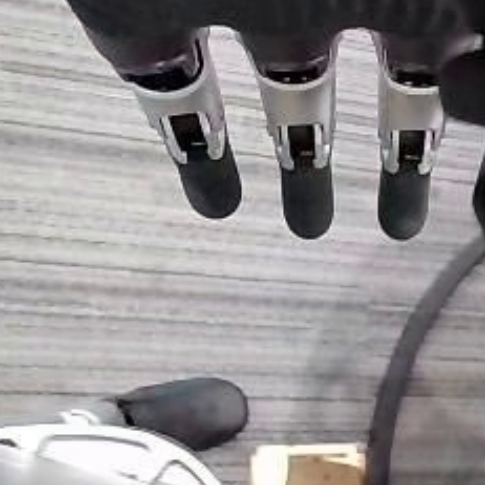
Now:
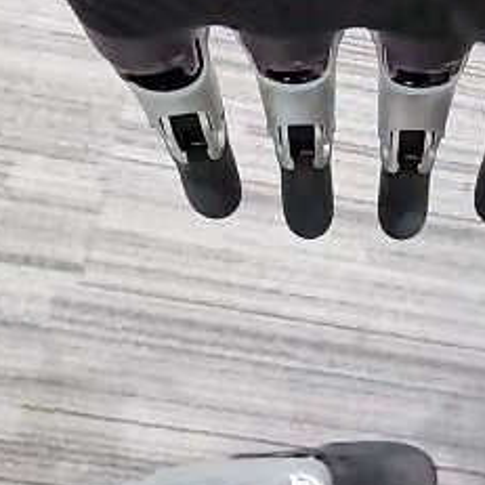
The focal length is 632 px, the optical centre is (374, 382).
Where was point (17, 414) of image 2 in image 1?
out of view
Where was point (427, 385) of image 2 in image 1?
[229, 320]
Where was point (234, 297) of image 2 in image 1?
[11, 247]
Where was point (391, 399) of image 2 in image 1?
[195, 338]
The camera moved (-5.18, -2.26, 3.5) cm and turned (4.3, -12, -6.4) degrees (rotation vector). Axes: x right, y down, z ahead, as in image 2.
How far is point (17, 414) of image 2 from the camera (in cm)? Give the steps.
Same point in image 1: out of view, so can't triangulate
Depth ≈ 53.7 cm
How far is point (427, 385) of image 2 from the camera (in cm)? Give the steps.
Same point in image 1: (229, 320)
Lens distortion: small
Without the rotation = (229, 320) rotated by (-4.3, 12, 6.4) degrees = (369, 361)
Parallax in x = 369 − 427 = -58 px
Pixels from centre = 369 − 374 = -5 px
Depth = (focal length × move right − pixels from centre × move ahead) ÷ parallax = (632 × (-5.18) − (-5) × 3.5) ÷ (-58) = (-3273.76 − (-17.5)) ÷ (-58) = -3256.26 ÷ (-58) = 56.1 cm
